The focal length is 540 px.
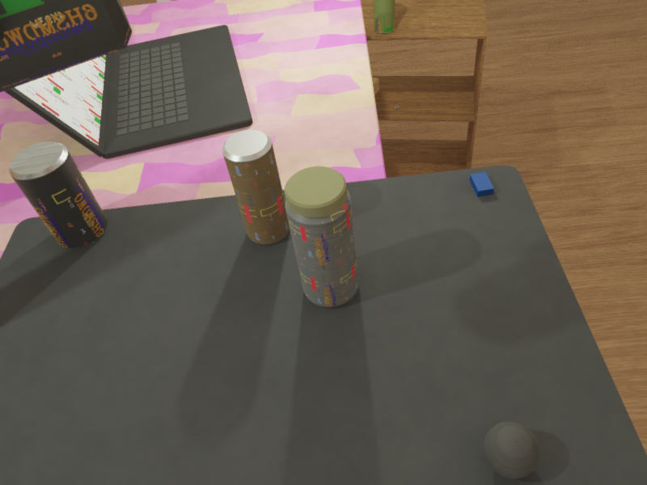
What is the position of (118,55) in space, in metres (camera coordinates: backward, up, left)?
(-0.998, 0.347, 0.380)

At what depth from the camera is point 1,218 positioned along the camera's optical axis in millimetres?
736

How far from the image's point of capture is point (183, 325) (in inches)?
22.84

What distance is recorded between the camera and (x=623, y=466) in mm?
438

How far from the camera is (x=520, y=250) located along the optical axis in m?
0.599

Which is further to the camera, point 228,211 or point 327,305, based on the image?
point 228,211

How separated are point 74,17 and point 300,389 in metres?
0.374

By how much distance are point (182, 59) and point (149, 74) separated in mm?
67

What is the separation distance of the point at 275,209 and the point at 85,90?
1.483 feet

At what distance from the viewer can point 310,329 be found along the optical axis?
559 mm

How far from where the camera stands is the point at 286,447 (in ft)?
1.568

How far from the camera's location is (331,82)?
87.8 centimetres

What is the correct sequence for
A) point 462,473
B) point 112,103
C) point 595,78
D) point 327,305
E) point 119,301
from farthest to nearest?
point 595,78
point 112,103
point 119,301
point 327,305
point 462,473

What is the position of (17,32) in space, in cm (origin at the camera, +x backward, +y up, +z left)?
(-23.8, 9.3, 13.5)

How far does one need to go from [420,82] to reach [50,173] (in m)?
1.242

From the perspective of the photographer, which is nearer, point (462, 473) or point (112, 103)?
point (462, 473)

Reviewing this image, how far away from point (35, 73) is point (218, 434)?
1.146ft

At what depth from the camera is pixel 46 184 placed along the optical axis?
599mm

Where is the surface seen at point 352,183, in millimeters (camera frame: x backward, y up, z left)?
(-704, 77, -38)

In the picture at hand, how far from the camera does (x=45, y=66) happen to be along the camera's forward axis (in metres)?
0.259

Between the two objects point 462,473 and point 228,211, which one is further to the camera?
point 228,211

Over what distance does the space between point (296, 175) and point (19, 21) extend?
28.3cm

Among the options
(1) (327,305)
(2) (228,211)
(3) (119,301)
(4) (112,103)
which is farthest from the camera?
(4) (112,103)
